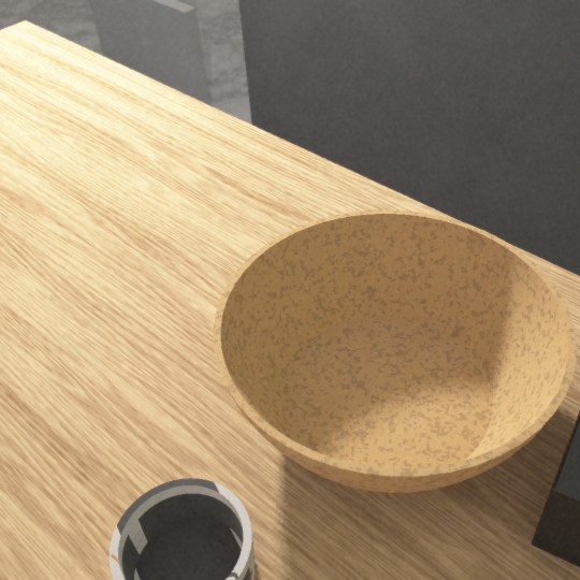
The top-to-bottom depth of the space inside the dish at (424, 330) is 4.6 centimetres.
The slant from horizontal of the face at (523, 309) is 67°.
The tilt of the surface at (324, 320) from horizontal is 56°.
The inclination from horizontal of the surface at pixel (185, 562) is 0°.
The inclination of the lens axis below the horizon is 44°.
